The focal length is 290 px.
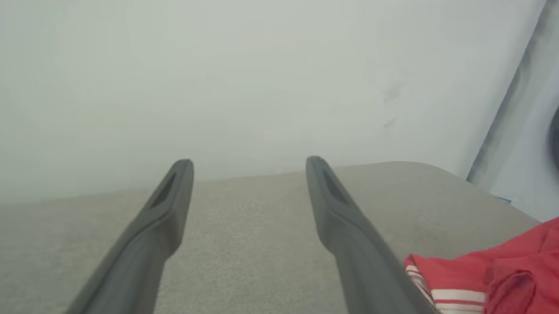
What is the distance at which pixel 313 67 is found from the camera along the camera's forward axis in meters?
0.63

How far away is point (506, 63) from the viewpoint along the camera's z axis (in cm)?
92.7

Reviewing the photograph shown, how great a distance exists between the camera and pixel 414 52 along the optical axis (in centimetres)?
74.9

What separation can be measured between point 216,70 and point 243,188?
24.5cm

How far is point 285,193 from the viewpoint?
0.45 m

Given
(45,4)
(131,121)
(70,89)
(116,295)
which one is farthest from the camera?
(131,121)

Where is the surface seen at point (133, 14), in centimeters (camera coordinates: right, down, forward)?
(-24.0, -23.5, 44.0)

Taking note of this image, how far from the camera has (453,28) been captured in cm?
76.9

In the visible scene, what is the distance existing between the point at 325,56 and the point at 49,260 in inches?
23.44

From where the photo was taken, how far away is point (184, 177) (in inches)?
3.61

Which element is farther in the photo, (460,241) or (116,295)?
(460,241)

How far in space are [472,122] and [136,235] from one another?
3.839 feet

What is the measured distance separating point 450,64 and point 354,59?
14.01 inches

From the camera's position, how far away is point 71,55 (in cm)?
42.5

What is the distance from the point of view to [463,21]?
772mm

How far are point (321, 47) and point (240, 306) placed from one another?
53.8cm

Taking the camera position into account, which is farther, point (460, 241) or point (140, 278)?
point (460, 241)

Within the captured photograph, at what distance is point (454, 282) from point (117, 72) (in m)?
0.56

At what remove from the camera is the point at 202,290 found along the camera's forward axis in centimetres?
26.4

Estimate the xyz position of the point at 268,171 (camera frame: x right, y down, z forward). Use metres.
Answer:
(-0.029, 0.035, 0.696)

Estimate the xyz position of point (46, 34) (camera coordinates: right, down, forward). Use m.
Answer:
(-0.358, -0.189, 0.399)

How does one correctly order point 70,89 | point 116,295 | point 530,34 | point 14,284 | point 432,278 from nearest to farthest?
point 116,295 < point 14,284 < point 432,278 < point 70,89 < point 530,34
